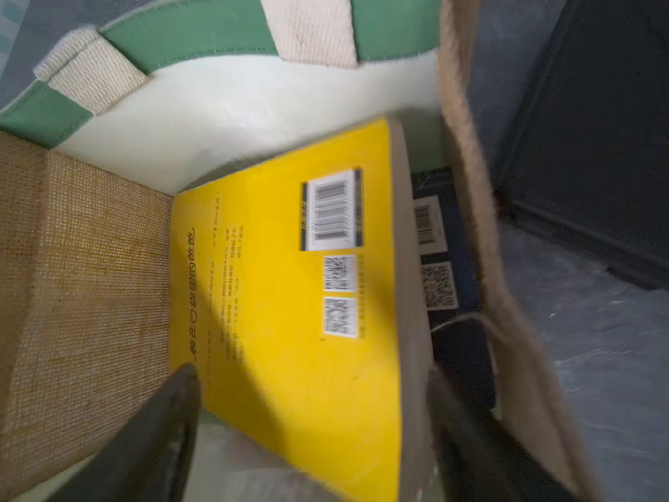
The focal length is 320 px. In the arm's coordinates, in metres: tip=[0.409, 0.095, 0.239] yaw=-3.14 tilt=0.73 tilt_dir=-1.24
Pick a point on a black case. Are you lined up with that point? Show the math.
Black case: at (636, 128)
Going straight down, the gripper lands at: (345, 356)
Offset right in the image: about 0.180 m
Offset up in the image: about 0.126 m
Image right, in the arm's axes = (cos(yaw), sin(yaw)) = (cos(-3.14), sin(-3.14)) = (-1.000, -0.002)
Image up, in the arm's axes = (-sin(yaw), cos(yaw)) = (0.002, -1.000)
Move = offset right * image right + offset up * image up = 0.180 * (-1.000, -0.002) + 0.126 * (0.002, -1.000) = (-0.180, -0.126) m
Target = tip + move = (0.409, 0.095) + (-0.180, -0.126) = (0.229, -0.031) m
Distance to move = sqrt((-0.180)^2 + (-0.126)^2) = 0.220 m
Lined up (within 0.02 m)? 0.220 >= 0.02, so no
